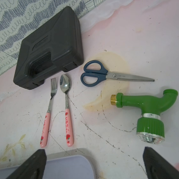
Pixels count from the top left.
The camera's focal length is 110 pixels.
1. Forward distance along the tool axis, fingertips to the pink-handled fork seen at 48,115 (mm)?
174 mm
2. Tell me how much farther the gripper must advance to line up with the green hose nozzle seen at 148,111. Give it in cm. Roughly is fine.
8 cm
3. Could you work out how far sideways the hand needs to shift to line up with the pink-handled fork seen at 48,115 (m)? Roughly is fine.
0.13 m to the left
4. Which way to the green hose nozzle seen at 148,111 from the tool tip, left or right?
right
